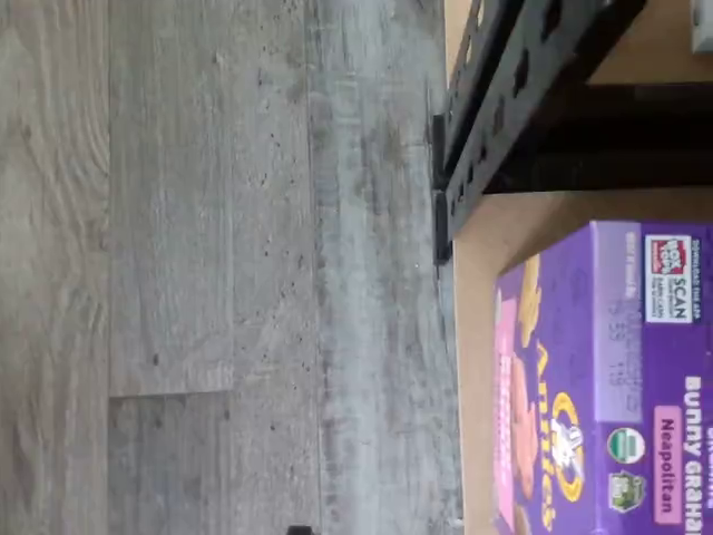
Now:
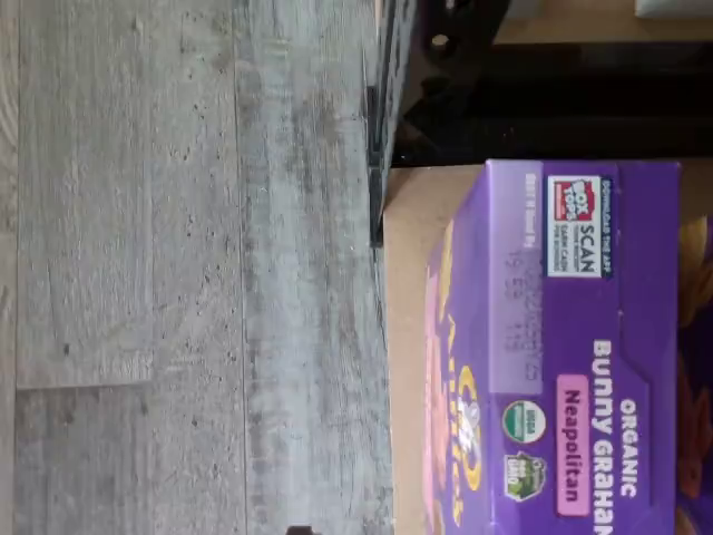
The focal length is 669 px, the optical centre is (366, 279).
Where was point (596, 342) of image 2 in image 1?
[688, 378]
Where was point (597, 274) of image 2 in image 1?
[689, 320]
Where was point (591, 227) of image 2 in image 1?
[682, 280]
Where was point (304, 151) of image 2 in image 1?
[372, 175]
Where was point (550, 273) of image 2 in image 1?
[648, 319]
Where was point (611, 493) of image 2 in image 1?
[699, 505]
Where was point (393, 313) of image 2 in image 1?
[463, 331]
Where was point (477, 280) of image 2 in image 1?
[577, 320]
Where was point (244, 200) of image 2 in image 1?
[317, 221]
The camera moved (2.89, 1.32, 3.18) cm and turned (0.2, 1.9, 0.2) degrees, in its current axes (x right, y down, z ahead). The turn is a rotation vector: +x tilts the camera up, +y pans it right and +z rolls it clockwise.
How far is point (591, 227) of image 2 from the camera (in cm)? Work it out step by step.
Match in image 1: (682, 280)
Lens distortion: small
Without the rotation = (682, 280) rotated by (-0.2, -1.9, -0.2) degrees = (655, 281)
Parallax in x = 655 − 591 = 64 px
Pixels from centre = 655 − 366 = 289 px
Depth = (focal length × move right − pixels from centre × move ahead) ÷ parallax = (669 × 2.89 − 289 × 3.18) ÷ 64 = (1933.41 − 919.02) ÷ 64 = 1014.39 ÷ 64 = 15.8 cm
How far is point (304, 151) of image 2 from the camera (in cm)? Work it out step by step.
Match in image 1: (372, 175)
Lens distortion: small
Without the rotation = (372, 175) rotated by (-0.2, -1.9, -0.2) degrees = (349, 177)
Parallax in x = 349 − 304 = 45 px
Pixels from centre = 349 − 366 = -17 px
Depth = (focal length × move right − pixels from centre × move ahead) ÷ parallax = (669 × 2.89 − (-17) × 3.18) ÷ 45 = (1933.41 − (-54.06)) ÷ 45 = 1987.47 ÷ 45 = 44.2 cm
